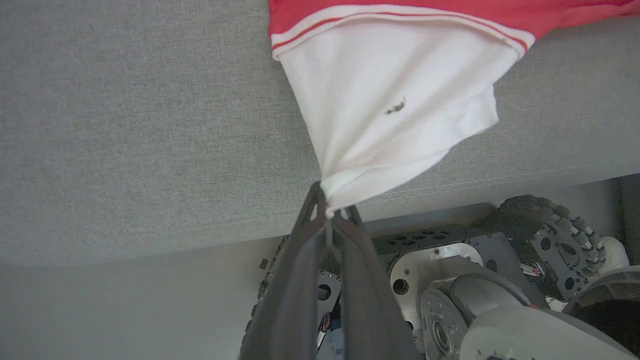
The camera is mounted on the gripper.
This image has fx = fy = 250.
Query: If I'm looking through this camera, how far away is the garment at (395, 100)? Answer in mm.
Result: Roughly 120 millimeters.
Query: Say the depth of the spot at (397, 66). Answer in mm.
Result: Roughly 126 millimeters.
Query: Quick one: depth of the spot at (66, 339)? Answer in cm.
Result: Roughly 47.4 centimeters.
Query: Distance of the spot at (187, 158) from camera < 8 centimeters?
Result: No.
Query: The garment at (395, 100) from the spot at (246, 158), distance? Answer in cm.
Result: Roughly 11.0 centimeters.
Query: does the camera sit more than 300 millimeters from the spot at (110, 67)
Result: No.
